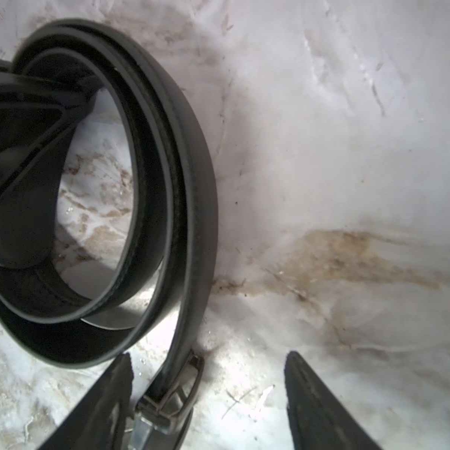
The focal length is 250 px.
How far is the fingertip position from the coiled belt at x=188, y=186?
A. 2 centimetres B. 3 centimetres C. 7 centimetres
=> C
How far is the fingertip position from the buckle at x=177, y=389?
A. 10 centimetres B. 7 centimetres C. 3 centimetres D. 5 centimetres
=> C
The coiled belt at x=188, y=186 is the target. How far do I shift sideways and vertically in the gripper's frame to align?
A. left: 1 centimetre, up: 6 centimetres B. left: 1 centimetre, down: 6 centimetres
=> A
